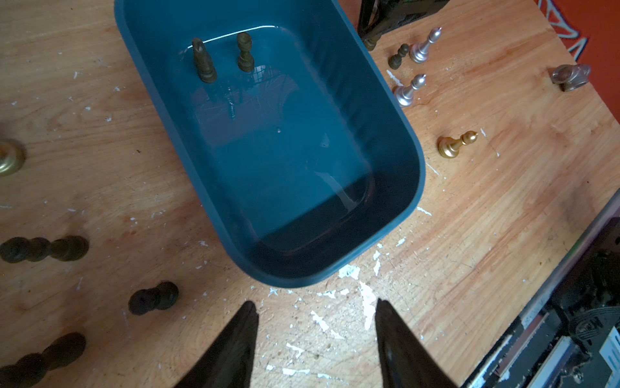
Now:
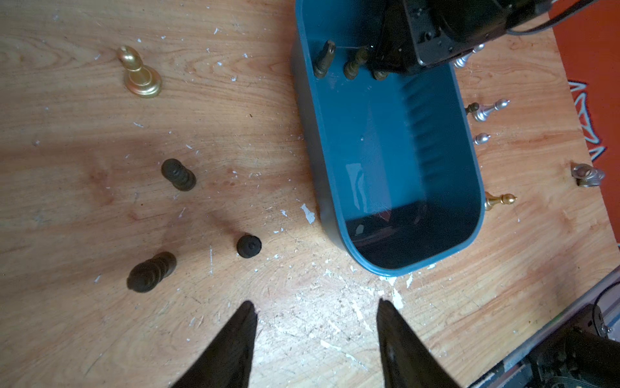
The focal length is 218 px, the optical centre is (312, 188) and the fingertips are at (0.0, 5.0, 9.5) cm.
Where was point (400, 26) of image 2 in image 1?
out of view
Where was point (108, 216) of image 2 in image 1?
out of view
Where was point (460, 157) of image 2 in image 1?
[385, 112]
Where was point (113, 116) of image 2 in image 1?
out of view
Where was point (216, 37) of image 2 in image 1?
[77, 81]
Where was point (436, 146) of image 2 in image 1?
[361, 109]
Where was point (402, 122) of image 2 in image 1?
[324, 97]
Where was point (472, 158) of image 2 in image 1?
[395, 109]
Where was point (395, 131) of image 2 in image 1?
[317, 109]
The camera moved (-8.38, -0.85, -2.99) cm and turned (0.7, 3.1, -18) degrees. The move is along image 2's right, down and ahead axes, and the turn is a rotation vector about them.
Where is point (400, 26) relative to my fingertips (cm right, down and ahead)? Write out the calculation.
In image 1: out of view, so can't triangulate
Estimated depth ≈ 16.8 cm
Right of the camera ≈ 6.8 cm
Down from the camera ≈ -11.8 cm
Offset = (right, down, depth) - fingertips = (6.8, -11.8, 16.8) - (0.0, 5.0, 9.5) = (6.8, -16.8, 7.3) cm
Between the fingers? no
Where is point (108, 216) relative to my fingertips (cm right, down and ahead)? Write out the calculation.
In image 1: out of view, so can't triangulate
Estimated depth ≈ 16.1 cm
Right of the camera ≈ -15.2 cm
Down from the camera ≈ 1.9 cm
Offset = (right, down, depth) - fingertips = (-15.2, 1.9, 16.1) - (0.0, 5.0, 9.5) = (-15.2, -3.1, 6.6) cm
Between the fingers? no
